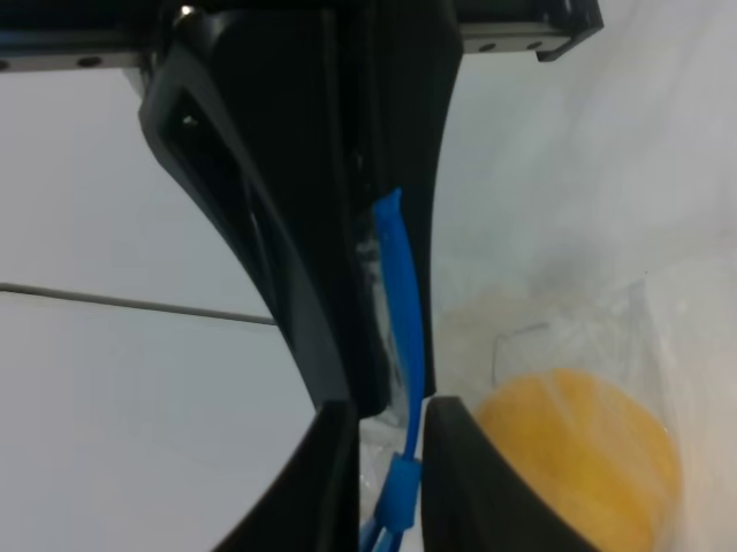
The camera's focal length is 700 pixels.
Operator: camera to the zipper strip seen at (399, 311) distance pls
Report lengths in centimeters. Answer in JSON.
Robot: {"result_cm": 10.7}
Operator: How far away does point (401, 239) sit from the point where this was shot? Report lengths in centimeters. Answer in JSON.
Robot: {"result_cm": 10.7}
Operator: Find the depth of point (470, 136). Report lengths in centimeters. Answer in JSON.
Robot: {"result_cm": 39.0}
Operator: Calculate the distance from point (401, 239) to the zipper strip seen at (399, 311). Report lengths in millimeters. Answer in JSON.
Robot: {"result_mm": 11}
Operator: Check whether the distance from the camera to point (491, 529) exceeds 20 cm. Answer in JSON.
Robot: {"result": false}
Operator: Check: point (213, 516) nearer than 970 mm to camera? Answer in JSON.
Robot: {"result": true}
